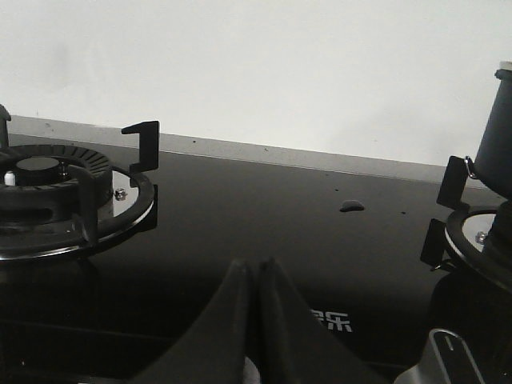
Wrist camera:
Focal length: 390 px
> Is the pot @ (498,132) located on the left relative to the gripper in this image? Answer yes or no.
no
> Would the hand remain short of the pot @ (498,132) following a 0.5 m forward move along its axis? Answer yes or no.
no
